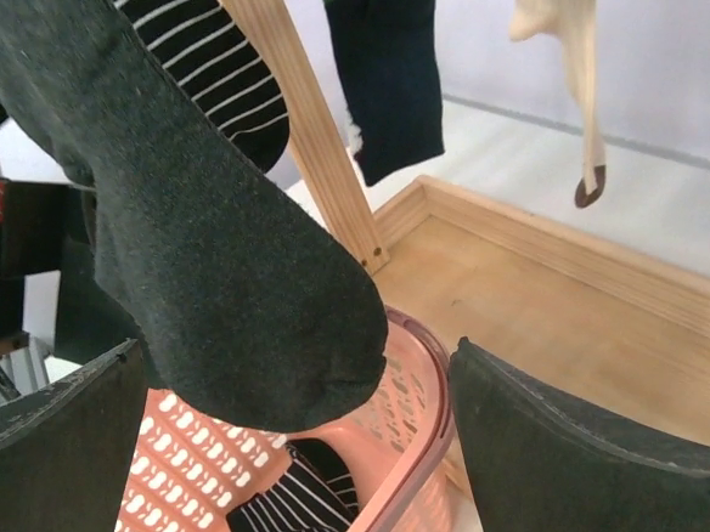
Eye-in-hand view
How far ahead along the tool axis is the wooden base board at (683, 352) from the TCP? Report lengths in mm. Digits only.
Answer:
135
Which direction and how far sideways to align the fingertips with the wooden base board? Report lengths in mm.
Answer:
right 297
